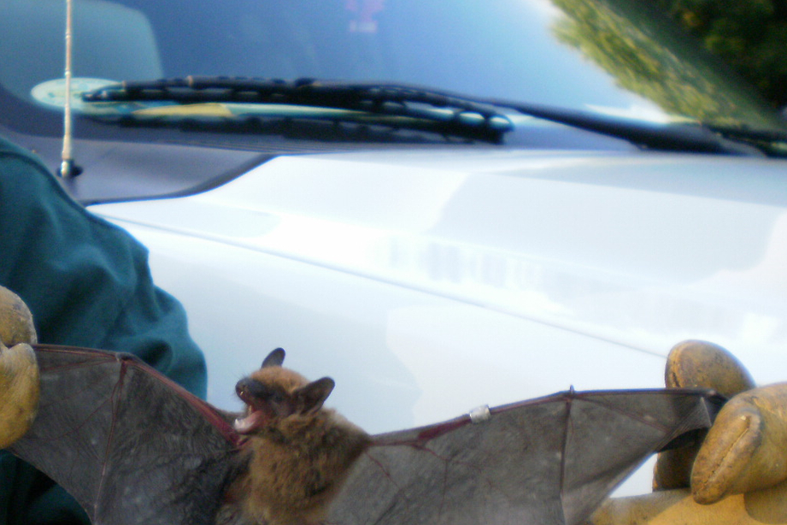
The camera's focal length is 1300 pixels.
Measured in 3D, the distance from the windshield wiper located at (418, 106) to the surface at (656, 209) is 11.1 inches.
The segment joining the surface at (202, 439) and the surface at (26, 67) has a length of 13.2 inches.
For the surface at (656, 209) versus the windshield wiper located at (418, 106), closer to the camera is the surface at (656, 209).
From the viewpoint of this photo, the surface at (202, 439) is 23.7 inches away.
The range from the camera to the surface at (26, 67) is 31.9 inches.
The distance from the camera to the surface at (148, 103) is 32.3 inches.
